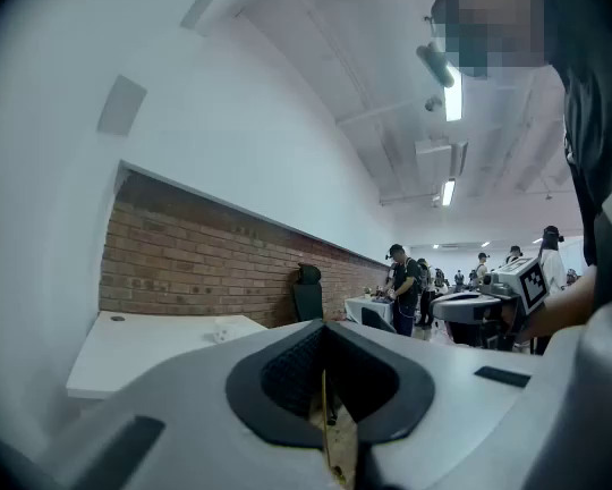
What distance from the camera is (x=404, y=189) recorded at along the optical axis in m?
3.478

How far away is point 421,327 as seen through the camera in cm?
309.6

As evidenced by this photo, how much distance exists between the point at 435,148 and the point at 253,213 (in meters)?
2.488

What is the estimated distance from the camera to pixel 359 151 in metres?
2.615

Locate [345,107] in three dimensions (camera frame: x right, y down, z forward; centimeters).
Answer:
(48.5, -181.8, 183.2)

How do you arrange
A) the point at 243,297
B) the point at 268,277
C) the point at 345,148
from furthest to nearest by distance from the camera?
the point at 345,148, the point at 268,277, the point at 243,297

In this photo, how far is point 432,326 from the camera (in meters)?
3.097

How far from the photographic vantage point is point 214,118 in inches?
32.03

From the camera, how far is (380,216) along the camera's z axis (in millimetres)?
3511

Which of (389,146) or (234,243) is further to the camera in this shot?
(389,146)

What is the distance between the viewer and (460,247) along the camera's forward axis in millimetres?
3849

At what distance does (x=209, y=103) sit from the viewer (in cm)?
76.6

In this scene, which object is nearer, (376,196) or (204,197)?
(204,197)

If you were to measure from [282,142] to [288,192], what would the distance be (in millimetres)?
429

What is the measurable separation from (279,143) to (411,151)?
2428 millimetres

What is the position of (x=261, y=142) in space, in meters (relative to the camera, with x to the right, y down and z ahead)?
(-0.332, -0.732, 1.103)

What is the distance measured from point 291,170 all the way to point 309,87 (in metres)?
1.294

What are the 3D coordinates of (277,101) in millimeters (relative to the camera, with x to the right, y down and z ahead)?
(-273, -1231, 1206)

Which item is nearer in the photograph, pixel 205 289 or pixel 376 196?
pixel 205 289

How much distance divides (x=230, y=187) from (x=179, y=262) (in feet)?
1.670

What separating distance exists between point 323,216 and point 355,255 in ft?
4.010

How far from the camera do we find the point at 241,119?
0.962 meters

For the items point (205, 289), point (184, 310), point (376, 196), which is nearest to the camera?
point (184, 310)
